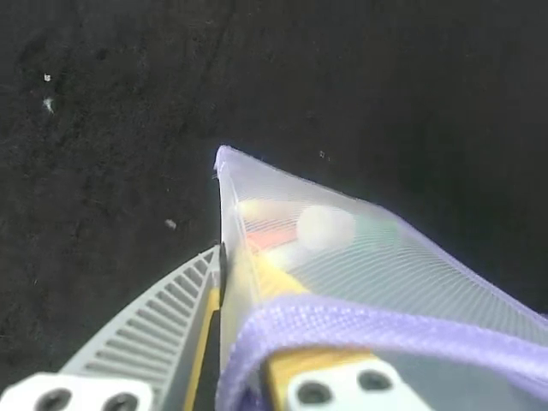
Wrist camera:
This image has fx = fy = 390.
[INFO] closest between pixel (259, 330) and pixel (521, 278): Pixel (259, 330)
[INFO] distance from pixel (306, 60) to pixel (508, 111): 15.7 cm
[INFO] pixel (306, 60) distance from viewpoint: 27.3 cm
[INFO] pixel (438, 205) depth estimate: 28.6 cm
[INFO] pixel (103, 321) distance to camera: 25.9 cm
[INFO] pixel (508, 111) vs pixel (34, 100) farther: Pixel (508, 111)
